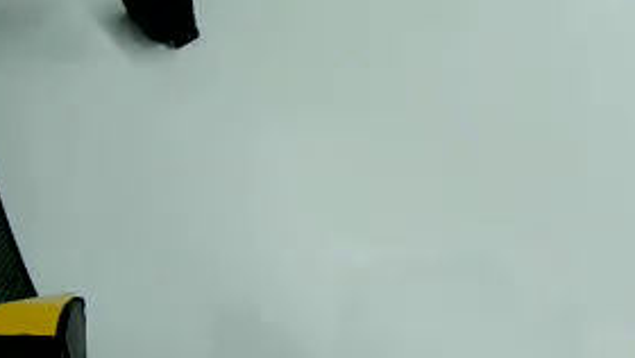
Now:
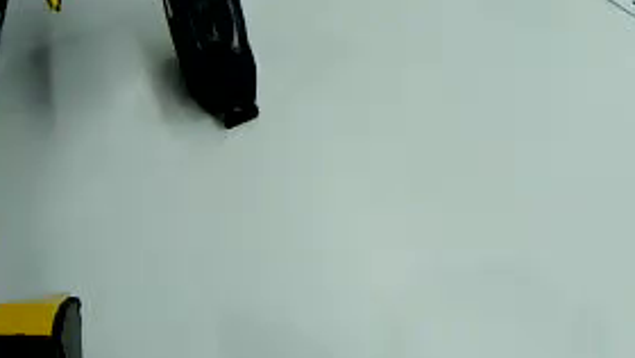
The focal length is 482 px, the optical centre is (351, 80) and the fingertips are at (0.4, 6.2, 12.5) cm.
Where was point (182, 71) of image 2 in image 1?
[133, 19]
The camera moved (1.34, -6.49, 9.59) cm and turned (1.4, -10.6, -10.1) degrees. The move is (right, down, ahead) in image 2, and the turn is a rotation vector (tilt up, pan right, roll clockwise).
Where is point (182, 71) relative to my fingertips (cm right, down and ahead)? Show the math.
In image 1: (133, 19)
Lens distortion: too large to triangulate
Depth ~ 32.9 cm
Right of the camera ~ -12.1 cm
Down from the camera ~ -0.7 cm
Offset = (right, down, depth) - fingertips = (-12.1, -0.7, 32.9) - (0.4, 6.2, 12.5) = (-12.5, -6.9, 20.4) cm
Between the fingers? no
